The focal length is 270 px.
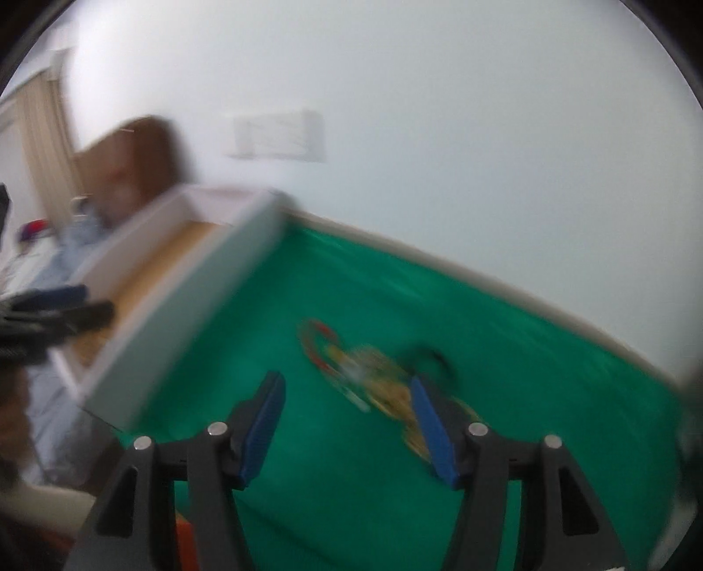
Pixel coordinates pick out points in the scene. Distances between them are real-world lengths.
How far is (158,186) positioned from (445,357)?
821 mm

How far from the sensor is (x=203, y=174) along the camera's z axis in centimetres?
57.6

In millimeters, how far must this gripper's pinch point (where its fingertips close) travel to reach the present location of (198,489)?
90

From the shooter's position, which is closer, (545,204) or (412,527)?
(412,527)

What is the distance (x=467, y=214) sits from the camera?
344 mm

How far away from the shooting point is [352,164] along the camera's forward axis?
38.5 cm

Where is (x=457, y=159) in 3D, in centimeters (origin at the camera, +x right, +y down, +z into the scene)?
(14.7, -19.0, 29.9)

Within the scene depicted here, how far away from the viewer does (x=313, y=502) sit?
0.721 ft

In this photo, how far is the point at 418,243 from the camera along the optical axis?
42.0cm

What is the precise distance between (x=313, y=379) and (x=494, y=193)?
0.34 metres

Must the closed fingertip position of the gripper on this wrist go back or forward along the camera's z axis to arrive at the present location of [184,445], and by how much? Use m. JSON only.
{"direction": "back", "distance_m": 0.063}

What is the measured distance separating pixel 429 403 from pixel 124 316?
54.3 cm

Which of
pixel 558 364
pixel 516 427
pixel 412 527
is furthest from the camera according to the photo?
pixel 558 364

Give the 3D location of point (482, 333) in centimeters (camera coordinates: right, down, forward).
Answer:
(19.8, 4.4, 35.5)

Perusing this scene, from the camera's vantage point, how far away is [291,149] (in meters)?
0.41

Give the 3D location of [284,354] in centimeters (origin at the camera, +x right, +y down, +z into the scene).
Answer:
(-8.2, 6.7, 34.2)

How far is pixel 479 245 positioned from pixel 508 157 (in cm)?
14.4

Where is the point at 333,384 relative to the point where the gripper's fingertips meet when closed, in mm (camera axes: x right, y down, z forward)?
(-17, 61, 185)

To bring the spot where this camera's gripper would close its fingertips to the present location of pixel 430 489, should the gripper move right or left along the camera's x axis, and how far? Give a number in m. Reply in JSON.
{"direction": "right", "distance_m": 0.088}

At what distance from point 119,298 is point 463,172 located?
0.67 m

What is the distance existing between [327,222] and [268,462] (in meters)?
0.40

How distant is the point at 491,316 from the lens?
0.36 meters

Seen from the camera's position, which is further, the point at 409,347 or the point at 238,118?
the point at 238,118

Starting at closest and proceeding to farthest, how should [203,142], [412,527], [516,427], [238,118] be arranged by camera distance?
[412,527] → [516,427] → [238,118] → [203,142]

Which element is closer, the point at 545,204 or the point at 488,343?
the point at 545,204

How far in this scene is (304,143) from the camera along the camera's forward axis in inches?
15.43

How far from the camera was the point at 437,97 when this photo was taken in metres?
0.25
